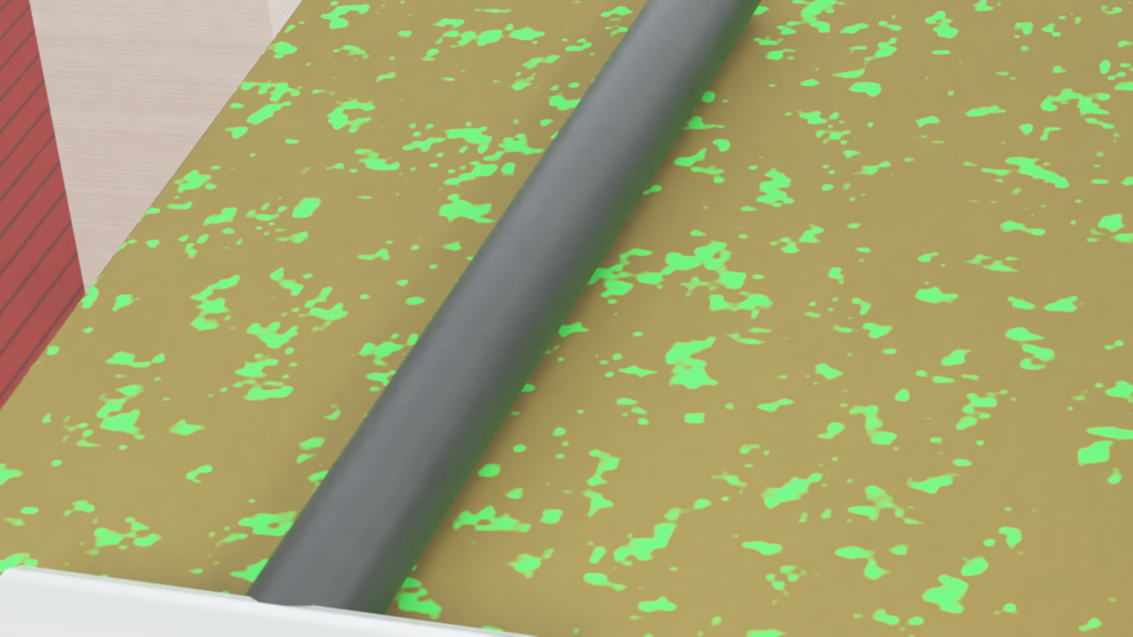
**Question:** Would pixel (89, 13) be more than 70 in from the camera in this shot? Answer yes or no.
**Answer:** yes

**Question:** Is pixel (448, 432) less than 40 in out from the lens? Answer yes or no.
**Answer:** yes

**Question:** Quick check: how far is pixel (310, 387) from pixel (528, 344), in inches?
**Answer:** 2.2 in

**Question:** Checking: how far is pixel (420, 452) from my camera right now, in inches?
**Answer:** 25.2 in

